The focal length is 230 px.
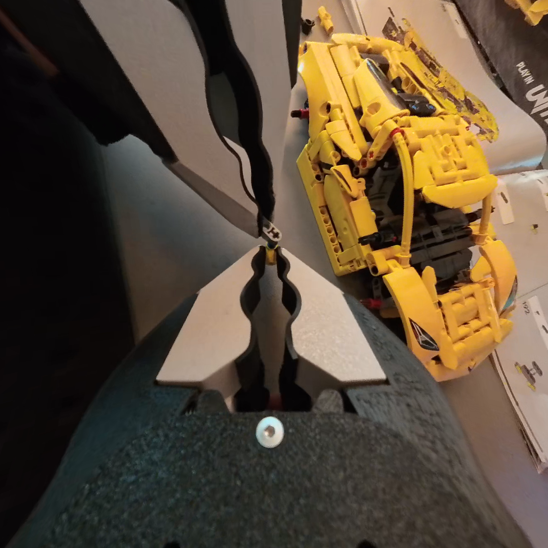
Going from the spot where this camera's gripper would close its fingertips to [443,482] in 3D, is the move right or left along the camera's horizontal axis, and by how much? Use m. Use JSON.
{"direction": "right", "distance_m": 0.032}

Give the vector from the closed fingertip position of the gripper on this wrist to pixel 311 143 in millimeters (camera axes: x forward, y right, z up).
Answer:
(16, 28, 81)

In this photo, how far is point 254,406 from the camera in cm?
14.2

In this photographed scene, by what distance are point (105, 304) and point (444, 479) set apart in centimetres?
14.4

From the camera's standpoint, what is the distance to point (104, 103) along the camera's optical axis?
0.064 metres

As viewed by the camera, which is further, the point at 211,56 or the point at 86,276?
the point at 86,276

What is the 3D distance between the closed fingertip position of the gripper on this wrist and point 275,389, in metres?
0.090

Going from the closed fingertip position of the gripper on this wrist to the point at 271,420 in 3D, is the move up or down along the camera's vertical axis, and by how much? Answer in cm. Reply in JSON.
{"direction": "down", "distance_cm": 4.8}

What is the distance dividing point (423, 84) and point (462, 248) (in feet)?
0.401

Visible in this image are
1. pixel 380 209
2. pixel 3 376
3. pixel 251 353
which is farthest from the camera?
pixel 380 209

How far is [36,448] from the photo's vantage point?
0.310 ft

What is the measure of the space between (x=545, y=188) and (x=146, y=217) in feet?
1.307

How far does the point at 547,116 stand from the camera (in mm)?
291

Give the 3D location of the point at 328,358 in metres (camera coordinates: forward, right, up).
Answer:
(0.069, 0.017, -0.026)

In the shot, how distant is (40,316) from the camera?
0.105 metres

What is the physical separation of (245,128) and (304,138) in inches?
4.64

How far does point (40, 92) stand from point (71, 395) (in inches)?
6.37

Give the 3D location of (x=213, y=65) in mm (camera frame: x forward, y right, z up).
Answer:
(92, -24, 83)

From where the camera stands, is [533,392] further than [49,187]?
Yes

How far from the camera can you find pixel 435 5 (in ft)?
0.987

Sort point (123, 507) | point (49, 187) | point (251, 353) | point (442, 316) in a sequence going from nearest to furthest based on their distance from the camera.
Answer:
point (123, 507)
point (251, 353)
point (49, 187)
point (442, 316)

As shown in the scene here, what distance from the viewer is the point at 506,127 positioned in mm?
255

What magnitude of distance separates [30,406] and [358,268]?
179 mm

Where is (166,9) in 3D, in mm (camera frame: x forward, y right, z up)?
(62, -29, 71)

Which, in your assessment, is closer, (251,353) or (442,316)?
(251,353)

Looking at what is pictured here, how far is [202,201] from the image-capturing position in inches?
6.33

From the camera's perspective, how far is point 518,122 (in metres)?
0.264
